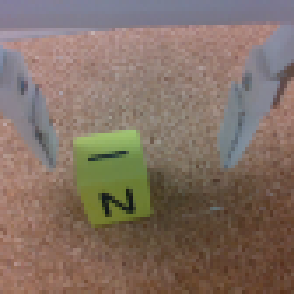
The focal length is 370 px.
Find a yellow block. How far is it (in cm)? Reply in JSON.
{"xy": [110, 173], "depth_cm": 17.6}
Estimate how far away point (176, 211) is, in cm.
20.0
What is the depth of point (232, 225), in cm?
19.2
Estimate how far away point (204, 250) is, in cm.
18.4
